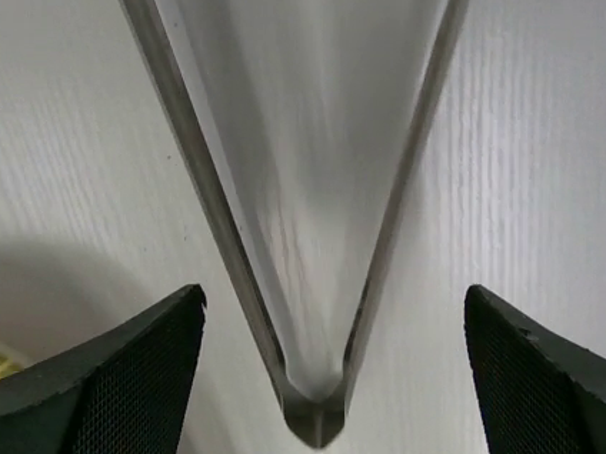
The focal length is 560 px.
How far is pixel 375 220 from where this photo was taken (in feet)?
0.605

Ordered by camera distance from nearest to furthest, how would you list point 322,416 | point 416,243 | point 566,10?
point 566,10
point 416,243
point 322,416

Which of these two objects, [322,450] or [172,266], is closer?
[172,266]

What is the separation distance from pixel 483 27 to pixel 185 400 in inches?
5.11

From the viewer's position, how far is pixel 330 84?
168 mm

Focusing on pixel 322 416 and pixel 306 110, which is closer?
pixel 306 110

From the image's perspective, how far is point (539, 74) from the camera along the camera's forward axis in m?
0.163

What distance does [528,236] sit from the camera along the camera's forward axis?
0.183 m

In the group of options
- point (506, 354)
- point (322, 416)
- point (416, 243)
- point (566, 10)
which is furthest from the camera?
point (322, 416)

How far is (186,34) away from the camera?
165mm

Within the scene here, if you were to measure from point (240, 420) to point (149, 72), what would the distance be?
0.438ft

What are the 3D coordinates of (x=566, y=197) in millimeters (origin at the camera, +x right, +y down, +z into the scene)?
(86, -10, 177)

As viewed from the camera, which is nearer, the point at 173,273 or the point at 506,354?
the point at 506,354

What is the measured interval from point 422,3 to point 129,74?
0.089m

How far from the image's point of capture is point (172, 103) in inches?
6.84

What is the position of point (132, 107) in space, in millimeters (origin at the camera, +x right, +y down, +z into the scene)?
(-52, -37, 175)

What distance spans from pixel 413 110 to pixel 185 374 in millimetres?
100

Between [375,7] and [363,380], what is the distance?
13.1 centimetres

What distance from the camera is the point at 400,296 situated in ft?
0.640

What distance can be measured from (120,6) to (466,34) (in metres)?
0.101

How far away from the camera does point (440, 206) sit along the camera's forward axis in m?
0.181

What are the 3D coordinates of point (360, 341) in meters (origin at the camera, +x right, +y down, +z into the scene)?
(0.021, 0.042, 0.203)

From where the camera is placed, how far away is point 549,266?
187 mm
